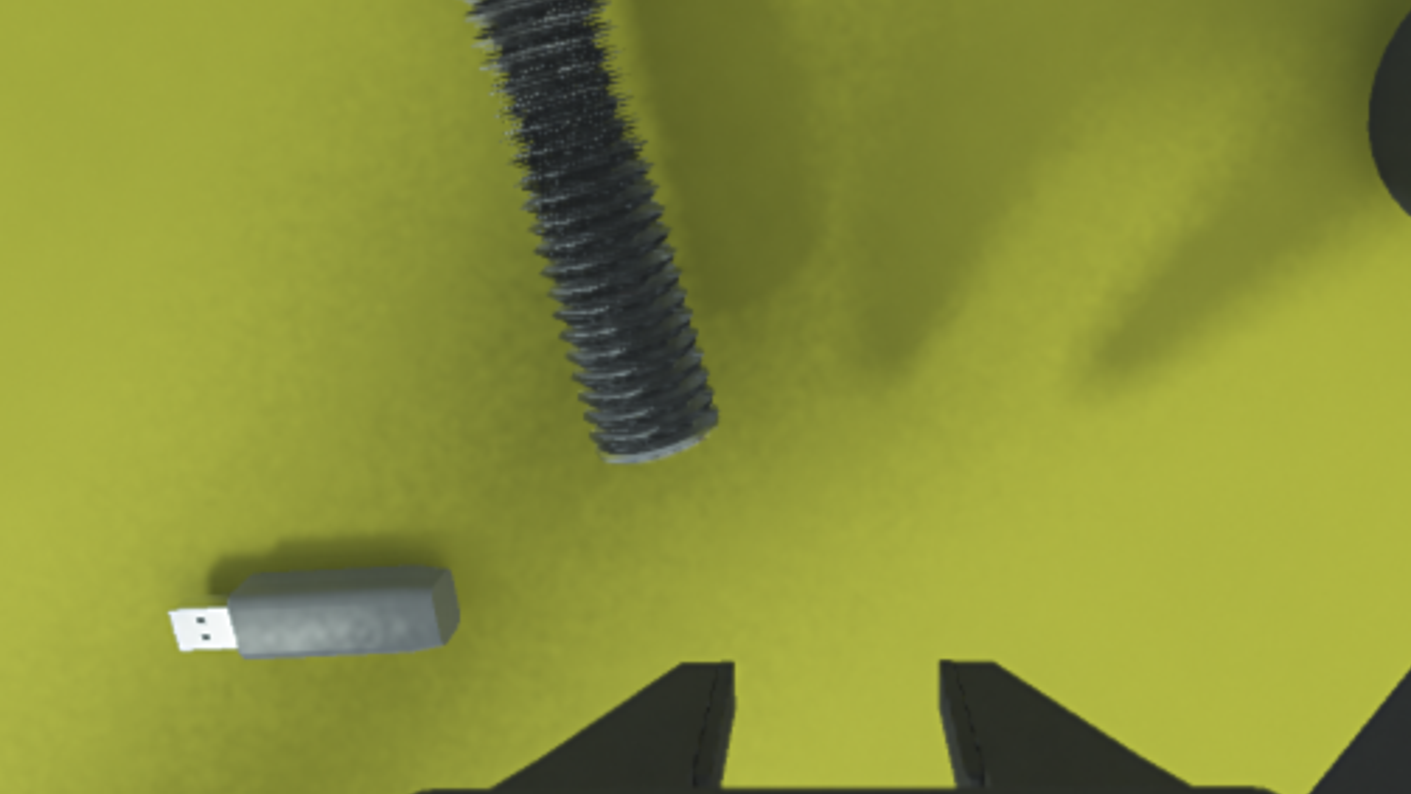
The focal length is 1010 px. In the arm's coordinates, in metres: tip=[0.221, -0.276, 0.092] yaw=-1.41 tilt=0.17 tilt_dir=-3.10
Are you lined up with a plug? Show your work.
Plug: at (323, 613)
Where the gripper would land: (838, 541)
Error right in the image ≈ -0.093 m
Error up in the image ≈ -0.008 m
Image right, in the arm's axes = (cos(yaw), sin(yaw)) = (cos(-1.41), sin(-1.41)) = (0.160, -0.987)
Image up, in the arm's axes = (-sin(yaw), cos(yaw)) = (0.987, 0.160)
Move = error right × image right + error up × image up = -0.093 × (0.160, -0.987) + (-0.008) × (0.987, 0.160) = (-0.023, 0.091) m
New position = tip + move = (0.221, -0.276) + (-0.023, 0.091) = (0.198, -0.185) m
Distance to move = √((-0.023)² + 0.091²) = 0.094 m
Lined up (within 0.02 m)? 0.094 ≥ 0.02, so no
